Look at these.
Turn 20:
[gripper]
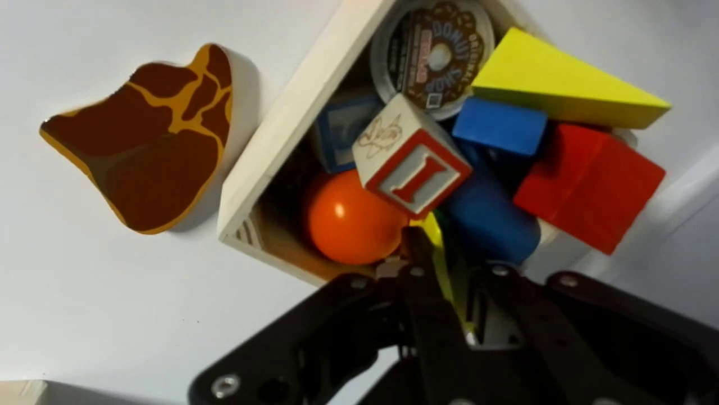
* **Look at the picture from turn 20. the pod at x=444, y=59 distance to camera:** 15.5 centimeters
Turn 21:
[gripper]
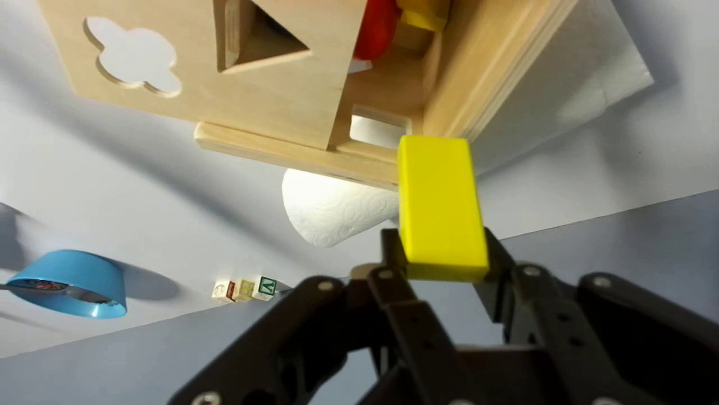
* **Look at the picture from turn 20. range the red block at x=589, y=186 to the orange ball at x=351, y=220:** 9.1 centimeters
